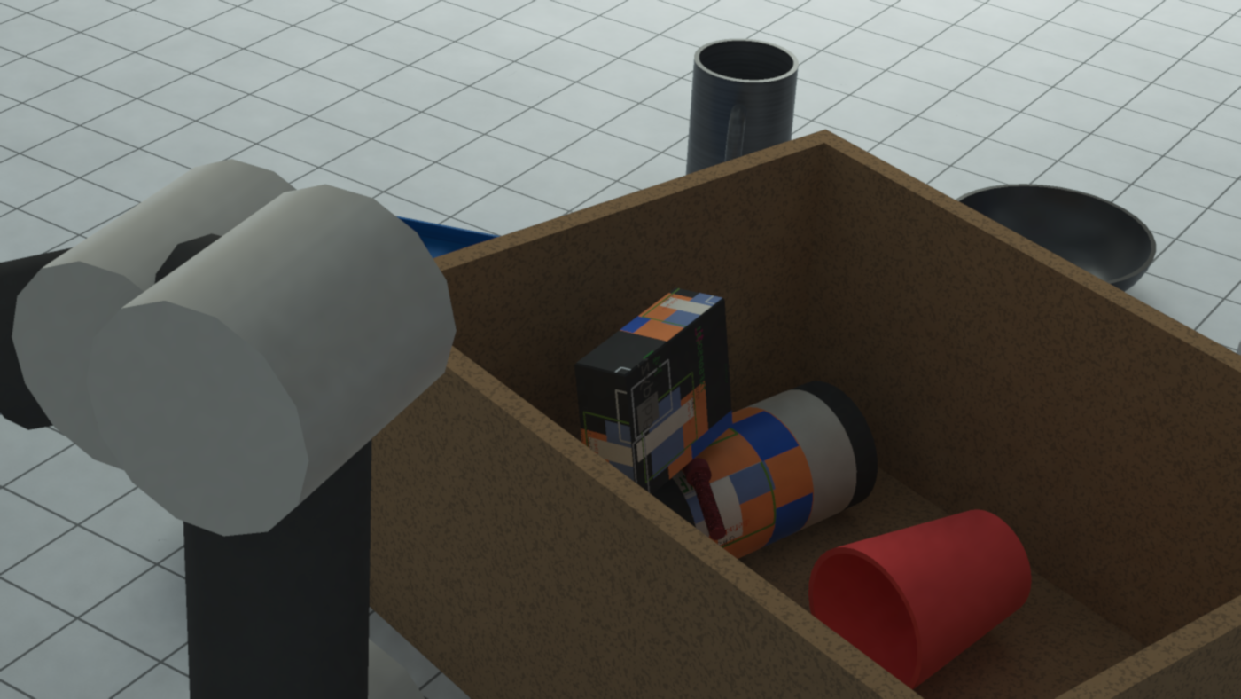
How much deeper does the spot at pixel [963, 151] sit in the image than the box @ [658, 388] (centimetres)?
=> About 52 centimeters
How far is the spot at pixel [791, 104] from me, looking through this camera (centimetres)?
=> About 146 centimeters
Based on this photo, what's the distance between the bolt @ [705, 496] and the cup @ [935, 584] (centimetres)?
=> About 12 centimeters
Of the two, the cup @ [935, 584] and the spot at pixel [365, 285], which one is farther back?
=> The cup @ [935, 584]
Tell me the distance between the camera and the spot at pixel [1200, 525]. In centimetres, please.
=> About 109 centimeters
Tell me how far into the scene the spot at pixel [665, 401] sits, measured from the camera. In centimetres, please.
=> About 109 centimeters
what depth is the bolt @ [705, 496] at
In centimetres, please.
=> About 110 centimeters
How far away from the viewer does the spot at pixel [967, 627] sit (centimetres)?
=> About 108 centimeters
